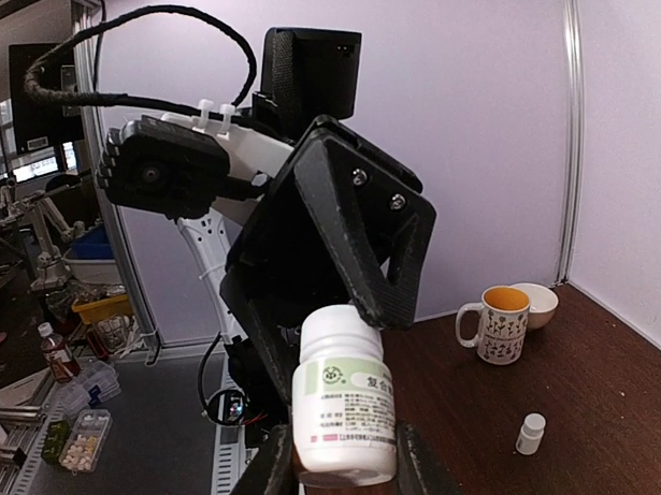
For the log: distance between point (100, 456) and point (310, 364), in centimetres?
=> 59.1 centimetres.
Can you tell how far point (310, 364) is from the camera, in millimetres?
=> 95 millimetres.
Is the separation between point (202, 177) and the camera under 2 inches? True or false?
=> False.
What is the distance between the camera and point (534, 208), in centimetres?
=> 77.0 centimetres.
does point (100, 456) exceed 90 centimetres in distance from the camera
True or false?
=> False.
